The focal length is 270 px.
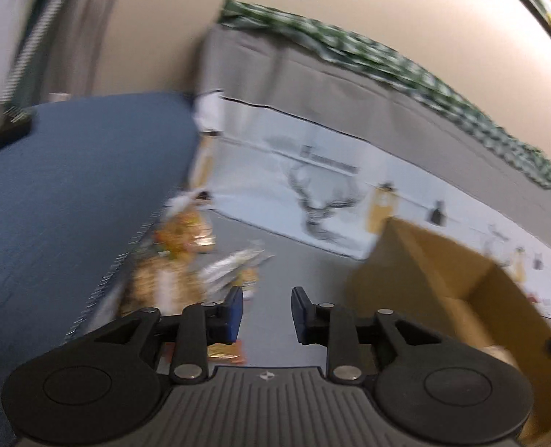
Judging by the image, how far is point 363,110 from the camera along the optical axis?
1.879ft

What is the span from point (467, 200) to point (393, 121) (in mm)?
320

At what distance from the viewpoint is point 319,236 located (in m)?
0.520

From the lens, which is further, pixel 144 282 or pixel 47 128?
pixel 144 282

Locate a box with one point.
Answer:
(441, 276)

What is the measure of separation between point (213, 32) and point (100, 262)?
20.69 inches

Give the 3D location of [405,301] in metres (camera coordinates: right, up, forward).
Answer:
(0.136, -0.081, 0.252)

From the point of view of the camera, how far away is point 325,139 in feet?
1.907

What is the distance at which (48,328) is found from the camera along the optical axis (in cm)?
11.6

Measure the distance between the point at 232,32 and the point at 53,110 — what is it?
0.462 meters

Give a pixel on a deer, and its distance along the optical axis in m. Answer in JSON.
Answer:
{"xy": [316, 215], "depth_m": 0.583}

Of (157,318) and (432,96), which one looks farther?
(432,96)

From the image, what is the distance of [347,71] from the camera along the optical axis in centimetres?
54.7

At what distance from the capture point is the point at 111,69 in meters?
0.655

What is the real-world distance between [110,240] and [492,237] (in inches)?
36.11

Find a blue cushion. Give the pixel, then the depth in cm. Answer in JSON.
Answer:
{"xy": [76, 188], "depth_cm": 15.0}

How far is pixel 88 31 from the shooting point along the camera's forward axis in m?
0.491

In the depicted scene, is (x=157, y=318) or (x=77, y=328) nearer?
(x=157, y=318)

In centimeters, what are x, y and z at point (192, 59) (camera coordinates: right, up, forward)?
(-24.3, 48.5, 66.9)

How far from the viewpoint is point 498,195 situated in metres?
0.642
